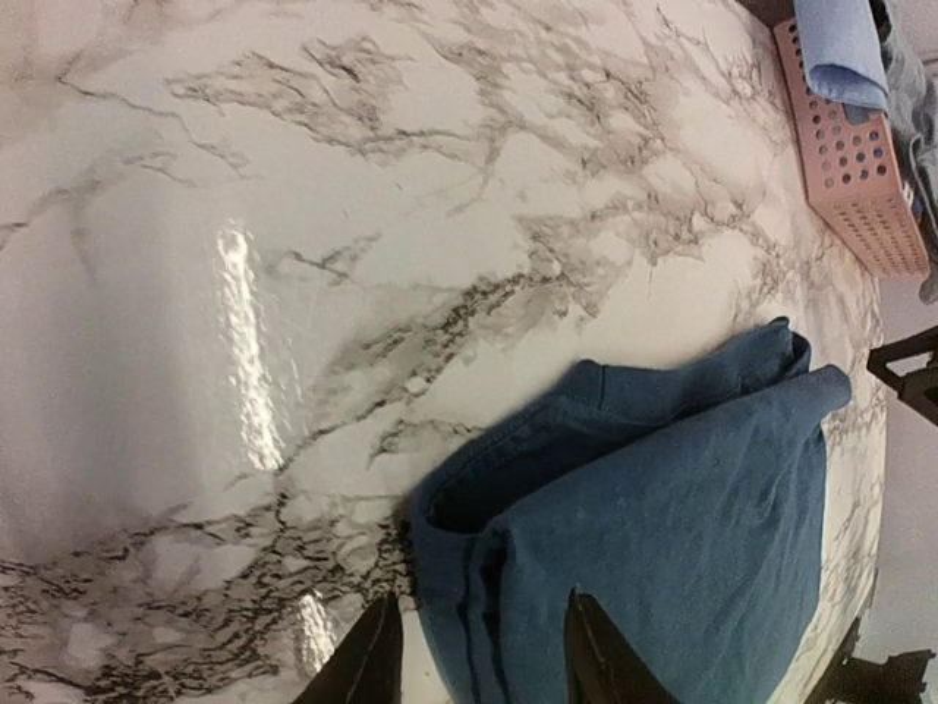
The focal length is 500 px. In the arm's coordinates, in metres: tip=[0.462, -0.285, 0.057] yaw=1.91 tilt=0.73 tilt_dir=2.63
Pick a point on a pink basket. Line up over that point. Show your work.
Pink basket: at (847, 160)
Spot straight below the gripper: (390, 553)
Error right in the picture ≈ 0.347 m
Error up in the picture ≈ 0.208 m
Picture right, in the arm's axes = (cos(yaw), sin(yaw)) = (cos(1.91), sin(1.91)) = (-0.333, 0.943)
Picture up, in the arm's axes = (-sin(yaw), cos(yaw)) = (-0.943, -0.333)
Move = error right × picture right + error up × picture up = 0.347 × (-0.333, 0.943) + 0.208 × (-0.943, -0.333) = (-0.312, 0.258) m
New position = tip + move = (0.462, -0.285) + (-0.312, 0.258) = (0.150, -0.027) m
Length of the move = √((-0.312)² + 0.258²) = 0.405 m
Lined up before moving (within 0.02 m)? 0.405 ≥ 0.02, so no
